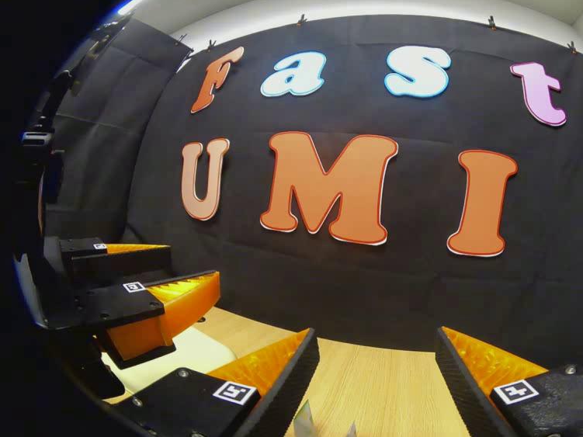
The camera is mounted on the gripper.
In this image, the depth of the surface at (491,116) is roughly 43.5 cm.
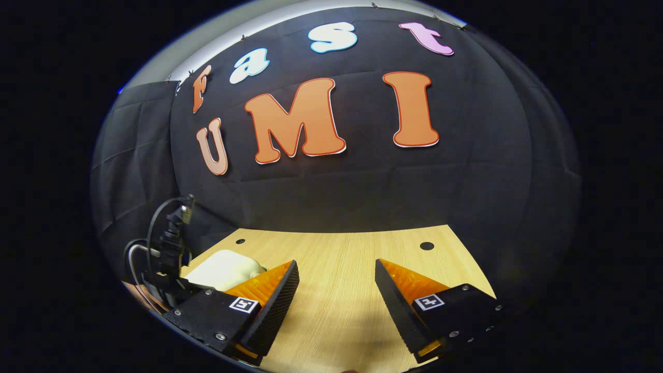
In this image, the depth of the surface at (452,100) is roughly 36.4 cm.
